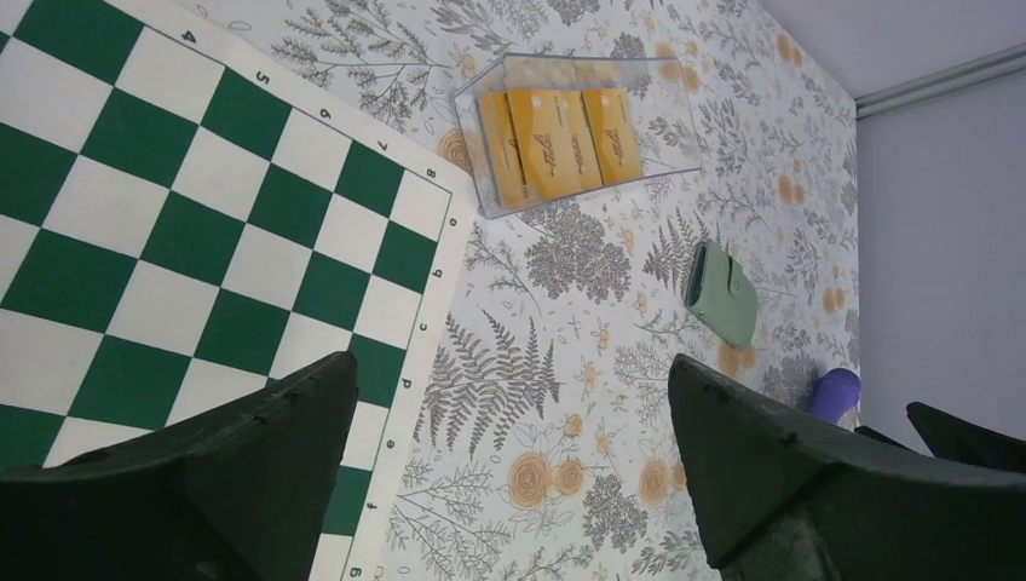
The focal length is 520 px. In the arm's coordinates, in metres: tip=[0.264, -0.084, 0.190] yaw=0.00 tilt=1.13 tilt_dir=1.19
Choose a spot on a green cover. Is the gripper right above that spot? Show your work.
Green cover: at (721, 299)
Spot straight below the gripper: (311, 359)
Offset right in the image ≈ 0.403 m
Offset up in the image ≈ 0.062 m
Image right, in the arm's axes = (cos(yaw), sin(yaw)) = (cos(0.00), sin(0.00)) = (1.000, 0.000)
Image up, in the arm's axes = (-sin(yaw), cos(yaw)) = (0.000, 1.000)
Move = offset right · image right + offset up · image up = 0.403 · (1.000, 0.000) + 0.062 · (0.000, 1.000) = (0.403, 0.062) m
New position = tip + move = (0.264, -0.084) + (0.403, 0.062) = (0.667, -0.022) m
Length of the move = √(0.403² + 0.062²) = 0.408 m
Lined up (within 0.02 m)? 0.408 ≥ 0.02, so no
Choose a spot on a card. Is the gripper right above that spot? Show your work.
Card: at (607, 105)
Spot straight below the gripper: (311, 359)
Offset right in the image ≈ 0.233 m
Offset up in the image ≈ 0.218 m
Image right, in the arm's axes = (cos(yaw), sin(yaw)) = (cos(0.00), sin(0.00)) = (1.000, 0.000)
Image up, in the arm's axes = (-sin(yaw), cos(yaw)) = (0.000, 1.000)
Move = offset right · image right + offset up · image up = 0.233 · (1.000, 0.000) + 0.218 · (0.000, 1.000) = (0.233, 0.218) m
New position = tip + move = (0.264, -0.084) + (0.233, 0.218) = (0.497, 0.134) m
Length of the move = √(0.233² + 0.218²) = 0.319 m
Lined up (within 0.02 m)? 0.319 ≥ 0.02, so no
